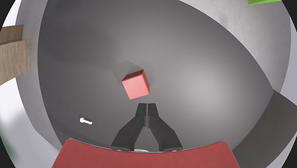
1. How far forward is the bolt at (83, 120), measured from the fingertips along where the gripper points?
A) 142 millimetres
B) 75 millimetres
B
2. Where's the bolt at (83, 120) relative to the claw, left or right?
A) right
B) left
B
